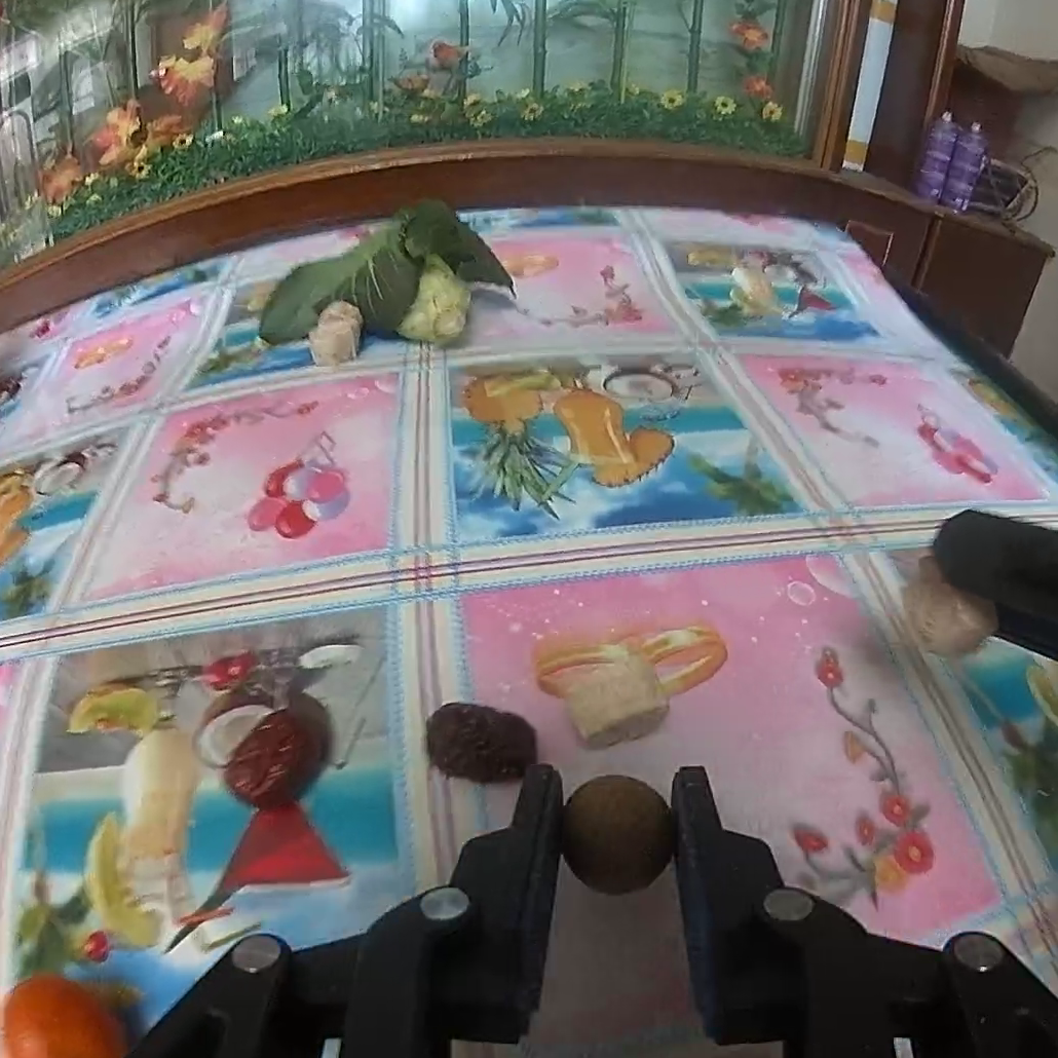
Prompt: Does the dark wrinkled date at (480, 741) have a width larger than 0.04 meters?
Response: No

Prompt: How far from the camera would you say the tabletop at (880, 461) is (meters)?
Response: 0.250

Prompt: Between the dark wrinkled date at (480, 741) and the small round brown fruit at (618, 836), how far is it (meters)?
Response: 0.049

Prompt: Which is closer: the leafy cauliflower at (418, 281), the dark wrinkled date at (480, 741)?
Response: dark wrinkled date

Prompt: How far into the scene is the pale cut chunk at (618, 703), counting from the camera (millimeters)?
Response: 159

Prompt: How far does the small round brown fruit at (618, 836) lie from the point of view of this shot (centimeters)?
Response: 10.8

